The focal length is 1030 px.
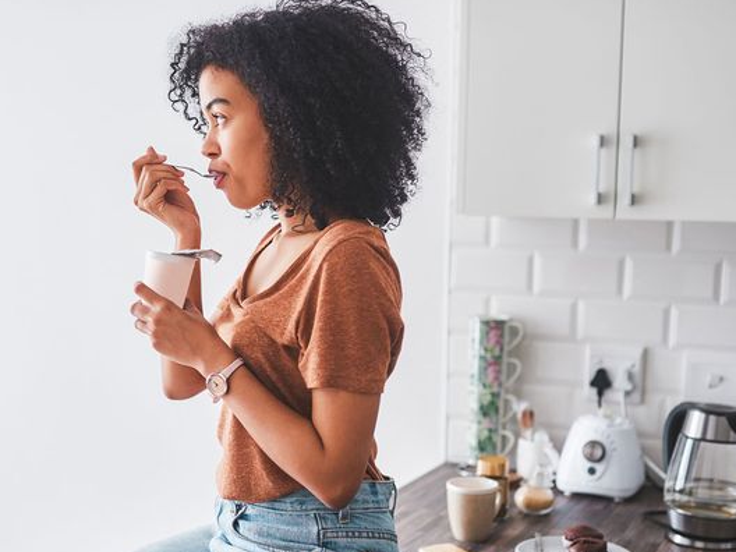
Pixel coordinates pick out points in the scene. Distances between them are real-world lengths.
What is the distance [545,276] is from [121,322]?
4.13 feet

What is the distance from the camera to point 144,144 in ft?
9.38

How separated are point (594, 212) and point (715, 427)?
0.48 metres

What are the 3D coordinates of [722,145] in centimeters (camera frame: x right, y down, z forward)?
(68, -25, 199)

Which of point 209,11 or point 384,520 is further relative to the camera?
point 209,11

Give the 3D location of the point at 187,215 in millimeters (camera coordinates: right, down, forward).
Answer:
(-283, -95, 1600)

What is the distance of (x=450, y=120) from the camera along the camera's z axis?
246 centimetres

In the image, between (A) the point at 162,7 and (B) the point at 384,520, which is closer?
(B) the point at 384,520

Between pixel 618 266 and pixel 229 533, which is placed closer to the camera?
pixel 229 533

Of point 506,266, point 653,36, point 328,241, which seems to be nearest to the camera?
point 328,241

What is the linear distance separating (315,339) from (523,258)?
126 cm

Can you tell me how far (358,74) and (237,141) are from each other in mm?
188

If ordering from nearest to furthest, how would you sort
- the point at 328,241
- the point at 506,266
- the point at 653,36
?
the point at 328,241, the point at 653,36, the point at 506,266

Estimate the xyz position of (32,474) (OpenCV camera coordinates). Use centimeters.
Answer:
(-103, 61, 312)

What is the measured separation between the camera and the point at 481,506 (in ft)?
6.31

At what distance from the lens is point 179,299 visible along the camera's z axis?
1408 millimetres

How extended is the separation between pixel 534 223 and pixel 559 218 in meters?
0.12

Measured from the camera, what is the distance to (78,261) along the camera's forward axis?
2975 millimetres

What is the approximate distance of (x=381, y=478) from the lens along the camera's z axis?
4.60 feet

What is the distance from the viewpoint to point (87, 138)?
2924mm

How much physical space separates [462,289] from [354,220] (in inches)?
44.2

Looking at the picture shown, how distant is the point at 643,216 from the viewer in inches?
81.0

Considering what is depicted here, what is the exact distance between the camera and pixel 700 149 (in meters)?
2.01
